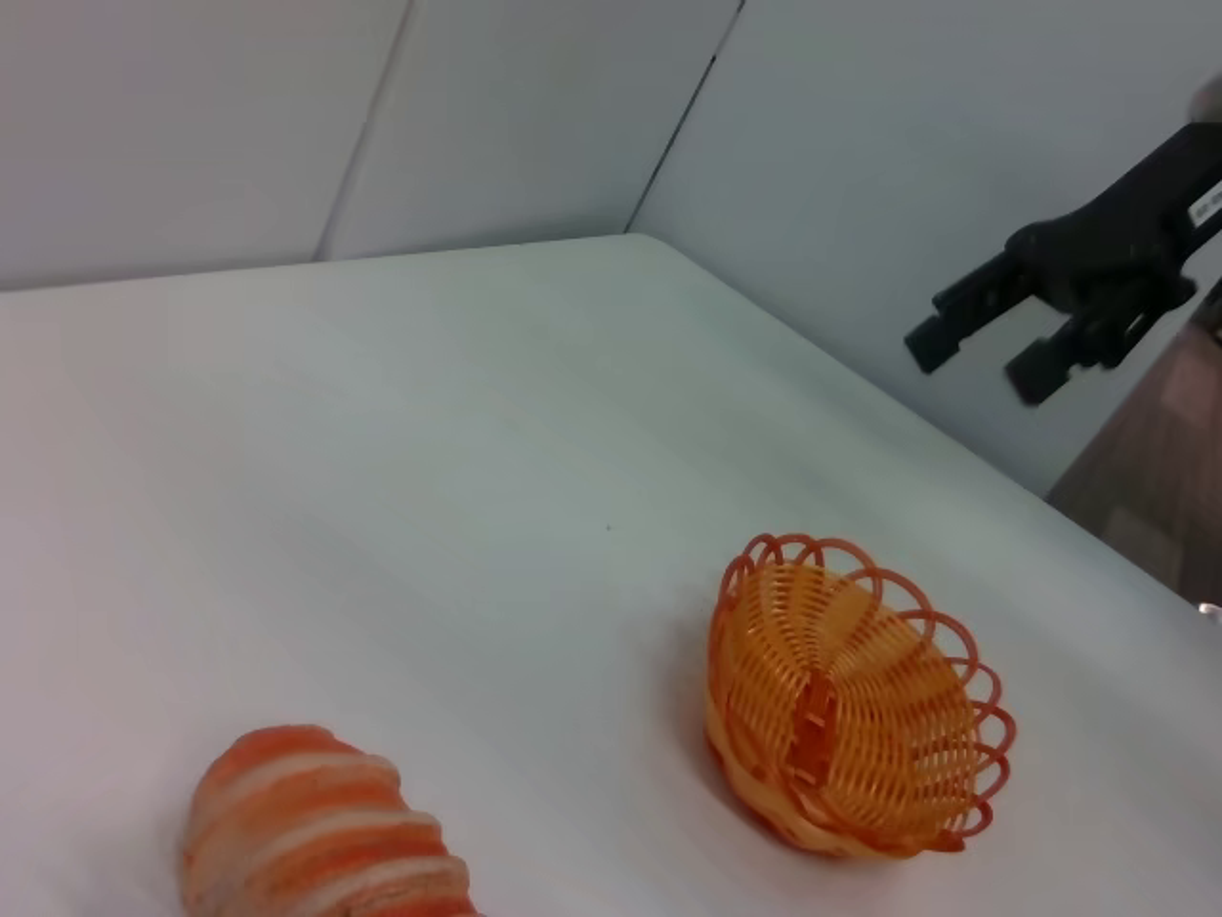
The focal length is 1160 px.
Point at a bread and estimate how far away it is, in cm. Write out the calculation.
Position in the image: (302, 830)
Edges: (188, 821), (436, 821)
Span in pixels = 436 - 188 = 248 px
Actual span ≈ 6.1 cm
Distance from the camera = focal length * actual span / span in pixels = 1160 * 6.1 / 248 = 28.5 cm
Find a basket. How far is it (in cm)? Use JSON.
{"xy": [881, 717], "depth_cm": 46.5}
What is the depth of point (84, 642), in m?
0.344
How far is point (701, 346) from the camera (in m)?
0.809
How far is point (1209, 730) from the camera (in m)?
0.676
